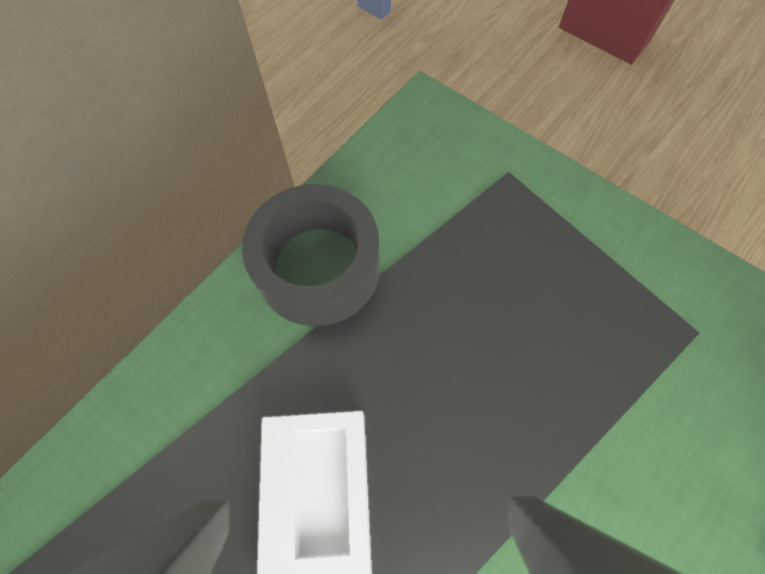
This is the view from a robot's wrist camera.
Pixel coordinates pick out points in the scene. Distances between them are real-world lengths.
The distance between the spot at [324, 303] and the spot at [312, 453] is 4.4 inches.
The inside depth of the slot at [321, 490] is 0.7 inches.
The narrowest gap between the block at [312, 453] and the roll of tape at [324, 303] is 3.0 inches.
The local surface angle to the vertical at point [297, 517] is 11 deg.
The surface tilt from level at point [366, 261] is 1 deg.
